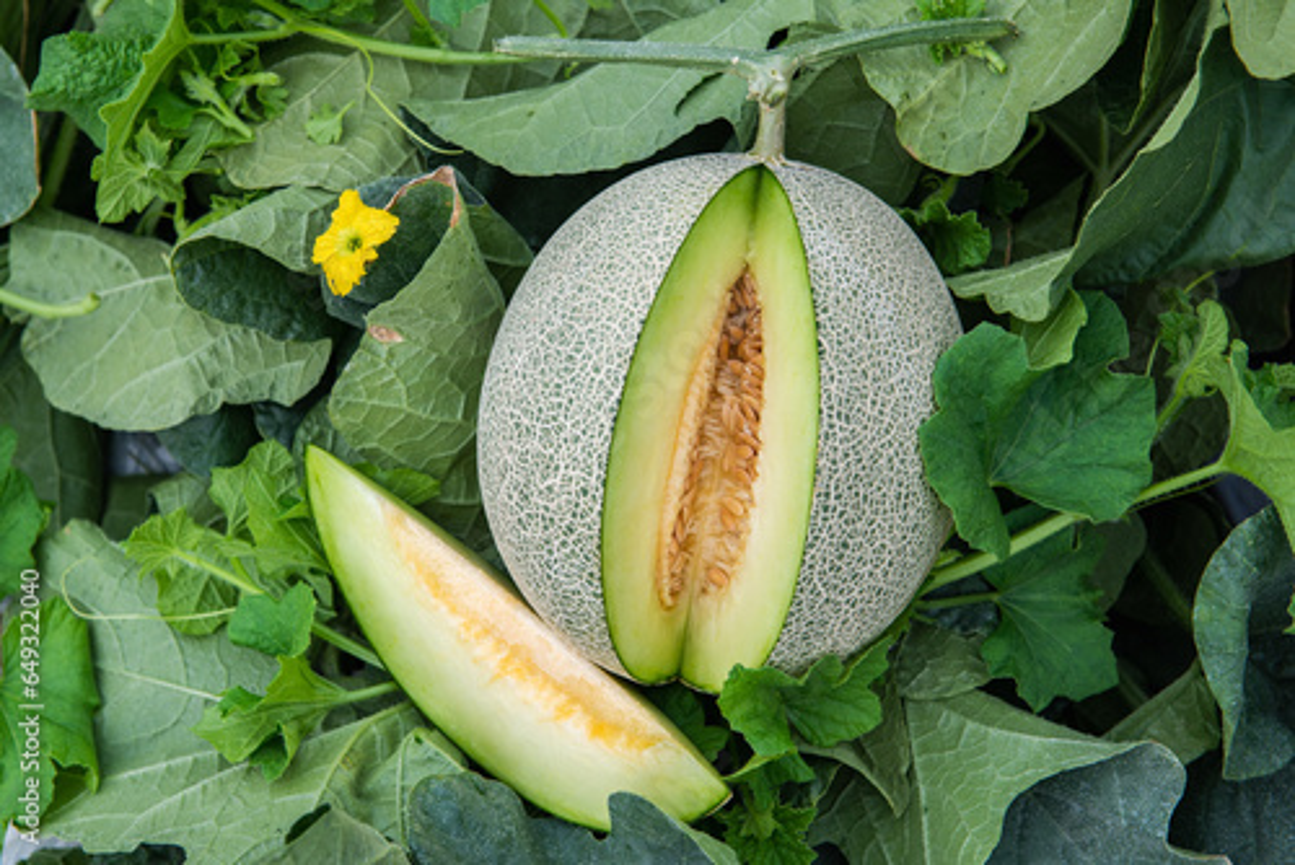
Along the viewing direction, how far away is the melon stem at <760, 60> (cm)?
Roughly 52.2 cm.
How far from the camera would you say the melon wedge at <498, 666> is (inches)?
22.1 in from the camera.
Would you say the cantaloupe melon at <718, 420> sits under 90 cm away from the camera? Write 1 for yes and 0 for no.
1
